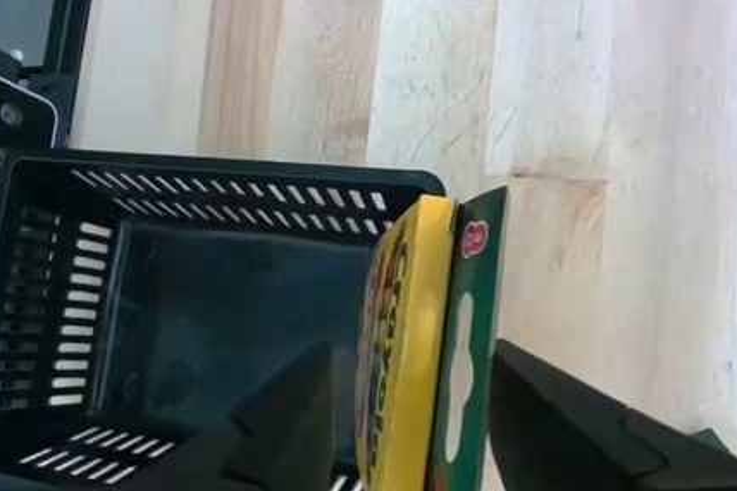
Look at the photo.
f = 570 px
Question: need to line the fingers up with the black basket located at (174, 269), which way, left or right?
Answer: left

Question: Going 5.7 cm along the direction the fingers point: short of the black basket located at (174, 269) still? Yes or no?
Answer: yes

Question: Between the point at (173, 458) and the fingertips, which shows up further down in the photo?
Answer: the point at (173, 458)

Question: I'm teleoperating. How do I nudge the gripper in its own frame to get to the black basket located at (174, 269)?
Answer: 9.2 cm to the left, 2.3 cm down, 12.6 cm forward

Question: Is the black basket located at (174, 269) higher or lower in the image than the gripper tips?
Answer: higher

